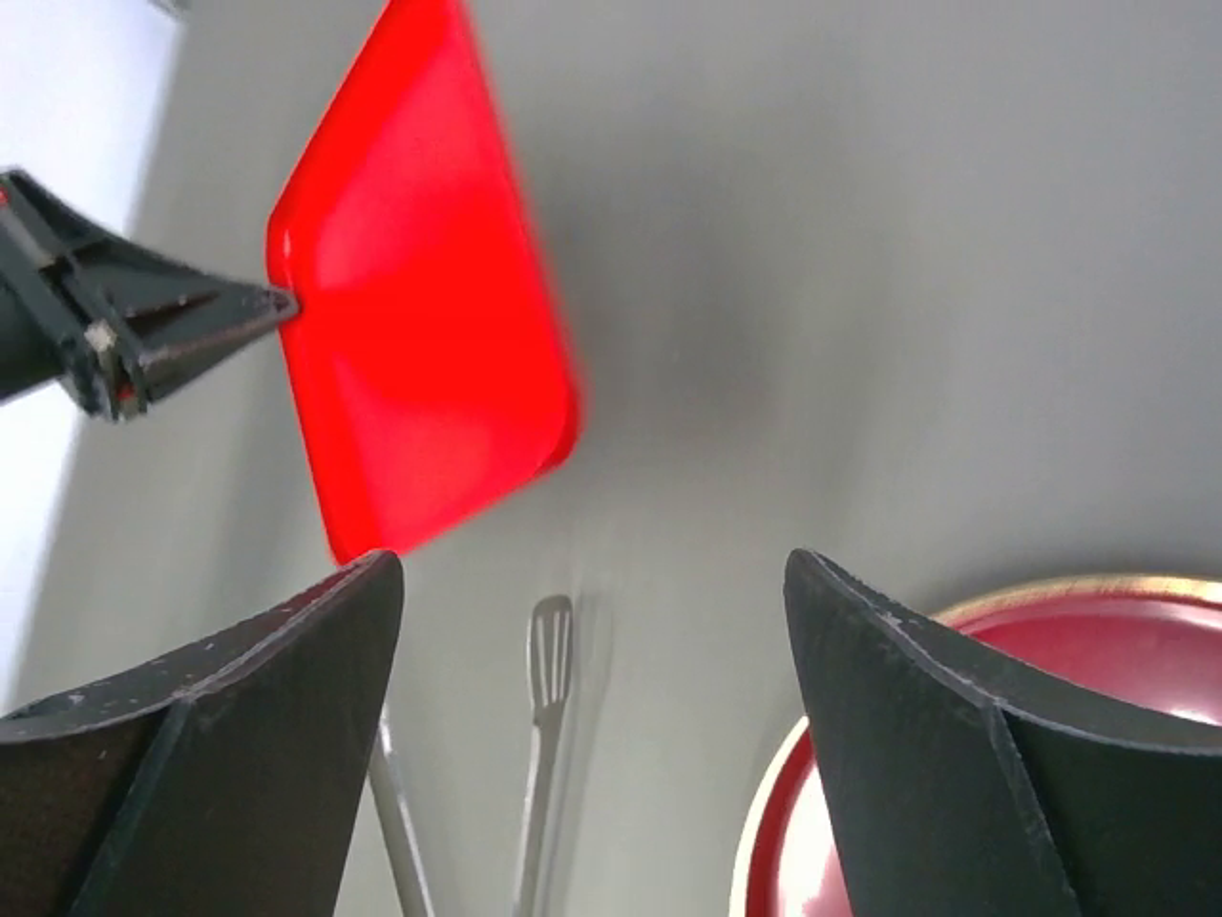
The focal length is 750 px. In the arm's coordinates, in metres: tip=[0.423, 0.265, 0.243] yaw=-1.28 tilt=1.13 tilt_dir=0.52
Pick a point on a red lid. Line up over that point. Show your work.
Red lid: at (434, 392)
Spot straight below the gripper: (800, 596)
Offset right in the picture ≈ -0.110 m
Offset up in the picture ≈ 0.074 m
Picture right, in the arm's axes = (cos(yaw), sin(yaw)) = (cos(-1.28), sin(-1.28)) = (0.287, -0.958)
Picture up, in the arm's axes = (-sin(yaw), cos(yaw)) = (0.958, 0.287)
Move = offset right × picture right + offset up × picture up = -0.110 × (0.287, -0.958) + 0.074 × (0.958, 0.287) = (0.039, 0.127) m
Target = tip + move = (0.423, 0.265) + (0.039, 0.127) = (0.462, 0.392) m
Length of the move = √(0.039² + 0.127²) = 0.133 m
Already lined up (within 0.02 m)? 0.133 ≥ 0.02, so no
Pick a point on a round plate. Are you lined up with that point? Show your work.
Round plate: at (1131, 639)
Spot straight below the gripper: (800, 596)
Offset right in the picture ≈ 0.127 m
Offset up in the picture ≈ -0.018 m
Picture right, in the arm's axes = (cos(yaw), sin(yaw)) = (cos(-1.28), sin(-1.28)) = (0.287, -0.958)
Picture up, in the arm's axes = (-sin(yaw), cos(yaw)) = (0.958, 0.287)
Move = offset right × picture right + offset up × picture up = 0.127 × (0.287, -0.958) + (-0.018) × (0.958, 0.287) = (0.019, -0.127) m
Target = tip + move = (0.423, 0.265) + (0.019, -0.127) = (0.442, 0.138) m
Length of the move = √(0.019² + (-0.127)²) = 0.128 m
Lined up (within 0.02 m)? 0.128 ≥ 0.02, so no
